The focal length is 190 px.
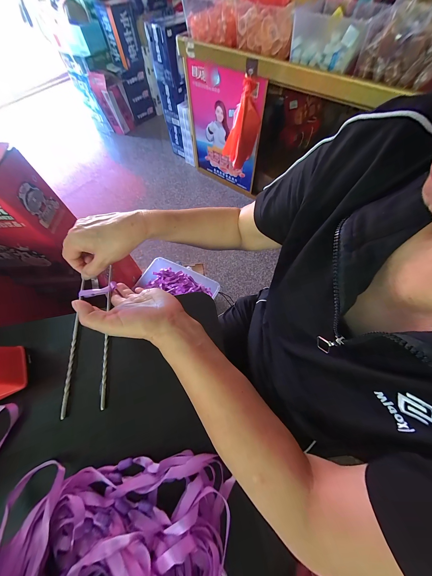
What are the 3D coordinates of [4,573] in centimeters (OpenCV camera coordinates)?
(-19.2, 25.8, 17.4)

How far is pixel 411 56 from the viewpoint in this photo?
73.3 cm

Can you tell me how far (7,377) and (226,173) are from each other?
171.2 cm

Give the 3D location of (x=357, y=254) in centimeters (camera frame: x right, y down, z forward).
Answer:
(11.7, -2.8, 16.0)

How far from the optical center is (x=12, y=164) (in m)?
0.326

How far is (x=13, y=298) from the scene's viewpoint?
83.4 cm

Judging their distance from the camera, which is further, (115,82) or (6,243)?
(115,82)

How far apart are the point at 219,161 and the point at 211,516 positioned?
1791 millimetres

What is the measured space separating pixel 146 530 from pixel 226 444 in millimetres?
121

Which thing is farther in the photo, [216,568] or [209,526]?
[209,526]

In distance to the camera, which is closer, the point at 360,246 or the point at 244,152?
the point at 360,246

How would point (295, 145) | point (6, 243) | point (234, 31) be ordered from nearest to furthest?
point (6, 243)
point (234, 31)
point (295, 145)

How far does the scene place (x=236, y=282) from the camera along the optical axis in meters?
1.198

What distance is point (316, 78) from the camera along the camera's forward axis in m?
0.869

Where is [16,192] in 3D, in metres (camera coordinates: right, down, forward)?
(-0.345, -0.165, 0.333)

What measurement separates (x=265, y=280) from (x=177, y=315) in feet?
3.387

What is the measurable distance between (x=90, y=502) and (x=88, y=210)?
1756 millimetres

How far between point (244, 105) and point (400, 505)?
5.006 ft

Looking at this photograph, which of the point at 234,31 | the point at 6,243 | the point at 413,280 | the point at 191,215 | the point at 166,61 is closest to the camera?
the point at 413,280

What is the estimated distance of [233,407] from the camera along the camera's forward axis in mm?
191

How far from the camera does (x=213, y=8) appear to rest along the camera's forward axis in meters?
1.073

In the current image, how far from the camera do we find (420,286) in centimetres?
13.6

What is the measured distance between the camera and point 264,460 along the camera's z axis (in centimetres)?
17.6
